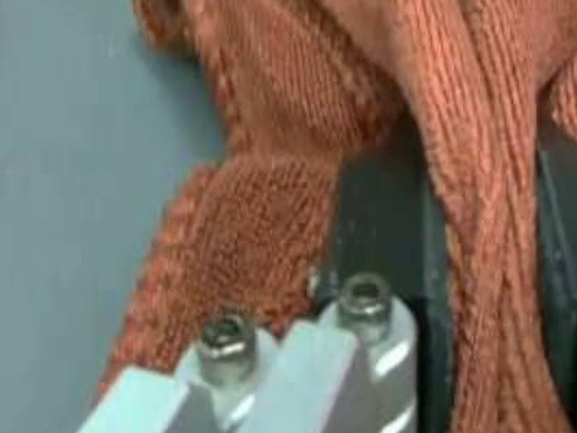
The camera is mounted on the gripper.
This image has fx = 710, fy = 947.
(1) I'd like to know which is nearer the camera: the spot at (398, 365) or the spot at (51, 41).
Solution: spot at (398, 365)
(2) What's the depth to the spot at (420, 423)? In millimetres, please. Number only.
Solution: 94
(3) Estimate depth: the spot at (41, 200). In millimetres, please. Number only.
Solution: 168
